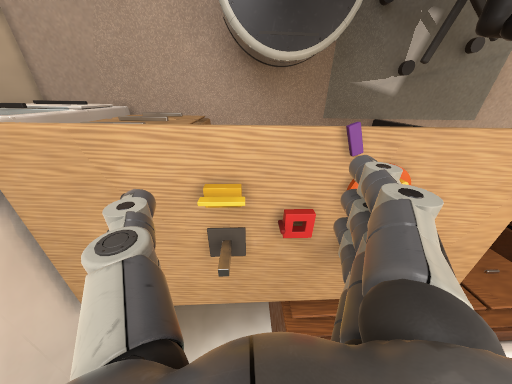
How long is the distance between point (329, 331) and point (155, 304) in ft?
2.91

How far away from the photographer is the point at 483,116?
118.4 cm

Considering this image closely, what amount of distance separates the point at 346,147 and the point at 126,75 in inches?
46.50

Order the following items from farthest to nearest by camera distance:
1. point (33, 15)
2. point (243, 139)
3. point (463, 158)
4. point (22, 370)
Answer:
1. point (33, 15)
2. point (22, 370)
3. point (463, 158)
4. point (243, 139)

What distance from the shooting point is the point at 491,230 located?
63.6cm

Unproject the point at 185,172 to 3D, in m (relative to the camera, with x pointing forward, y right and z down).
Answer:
(0.481, -0.185, -0.051)

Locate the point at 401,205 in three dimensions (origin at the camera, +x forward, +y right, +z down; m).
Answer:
(0.074, 0.059, 0.005)

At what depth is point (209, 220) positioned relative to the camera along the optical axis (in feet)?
1.82

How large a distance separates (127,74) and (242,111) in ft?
2.09

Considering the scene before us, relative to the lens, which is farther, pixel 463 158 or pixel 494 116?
pixel 494 116

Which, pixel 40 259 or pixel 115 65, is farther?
pixel 115 65

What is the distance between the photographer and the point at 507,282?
902mm

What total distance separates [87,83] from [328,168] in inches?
52.23

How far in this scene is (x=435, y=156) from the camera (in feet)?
1.63

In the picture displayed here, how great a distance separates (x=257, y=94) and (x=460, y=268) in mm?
1227

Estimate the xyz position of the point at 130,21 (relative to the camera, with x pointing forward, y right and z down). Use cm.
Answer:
(88.7, -60.8, -82.6)

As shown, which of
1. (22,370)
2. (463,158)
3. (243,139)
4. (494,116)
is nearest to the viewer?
(243,139)

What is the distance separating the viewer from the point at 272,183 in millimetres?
509

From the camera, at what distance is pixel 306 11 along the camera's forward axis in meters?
0.71

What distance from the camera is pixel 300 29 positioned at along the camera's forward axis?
73.0 centimetres

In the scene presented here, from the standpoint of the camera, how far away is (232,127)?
43.8cm

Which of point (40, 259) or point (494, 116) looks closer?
point (40, 259)

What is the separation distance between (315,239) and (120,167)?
0.61m
